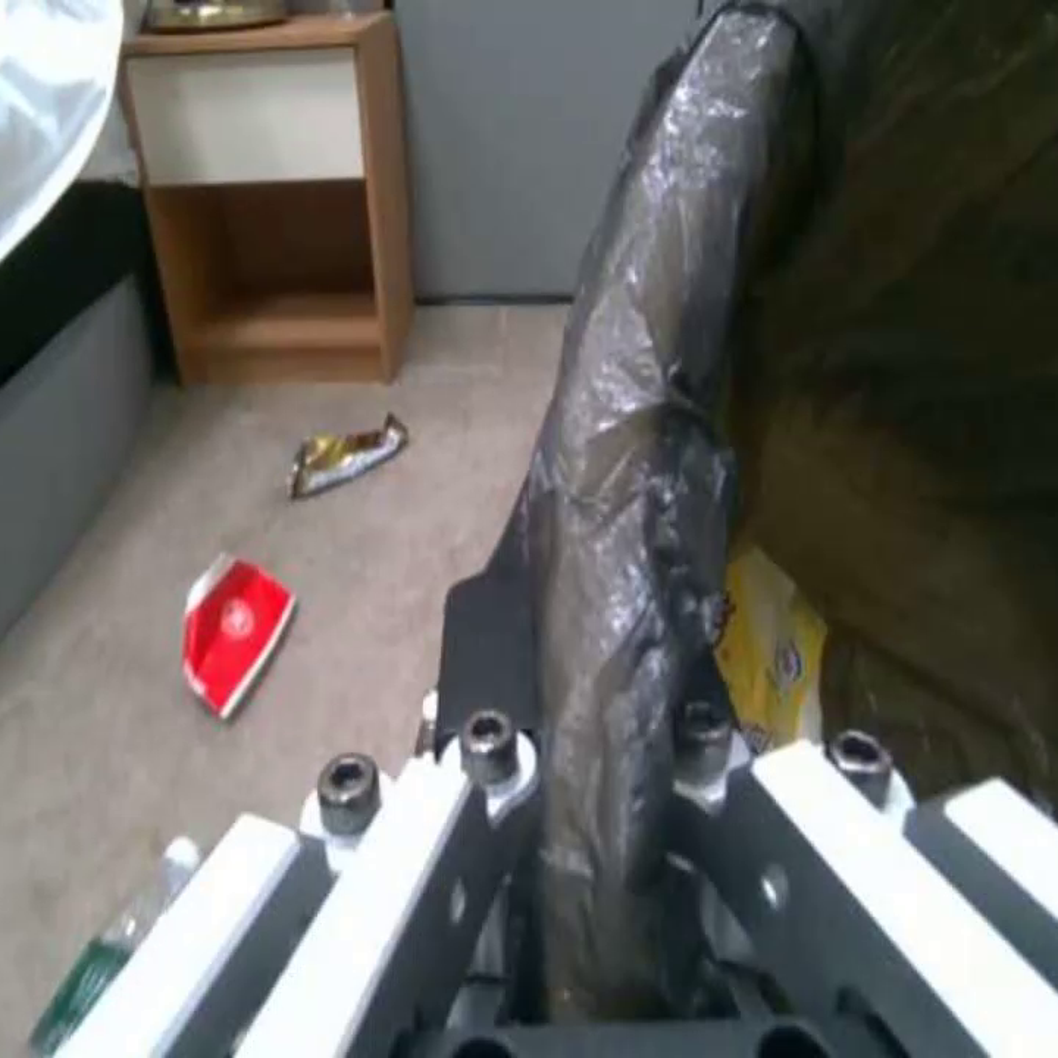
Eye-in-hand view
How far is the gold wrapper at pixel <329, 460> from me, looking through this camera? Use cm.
Close to 104.1 cm.
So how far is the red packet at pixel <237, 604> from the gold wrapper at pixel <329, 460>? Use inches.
About 11.3 in.
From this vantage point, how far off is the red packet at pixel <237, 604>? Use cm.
The red packet at pixel <237, 604> sits about 79.6 cm away.
